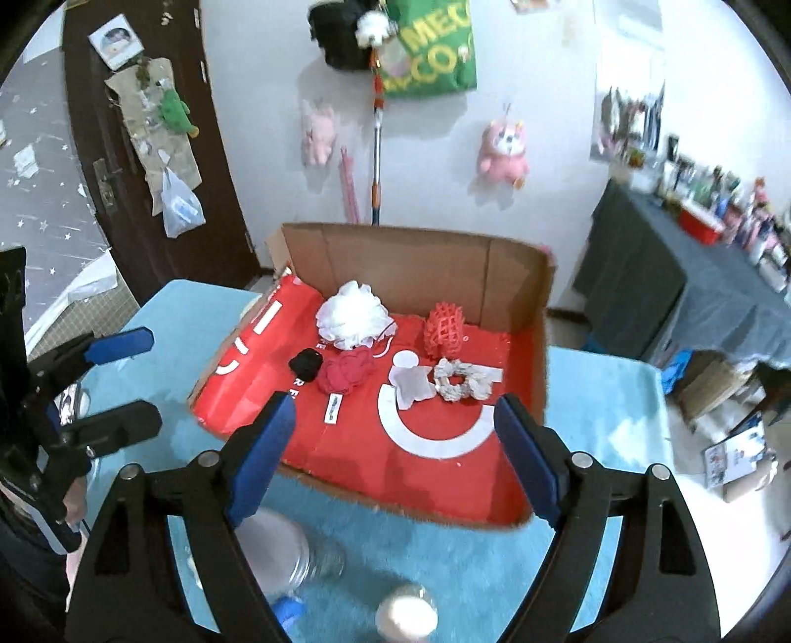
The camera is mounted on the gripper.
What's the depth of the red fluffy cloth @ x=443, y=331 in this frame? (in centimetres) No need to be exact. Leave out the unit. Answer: 34
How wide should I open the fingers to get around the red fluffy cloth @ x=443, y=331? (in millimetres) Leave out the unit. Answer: 45
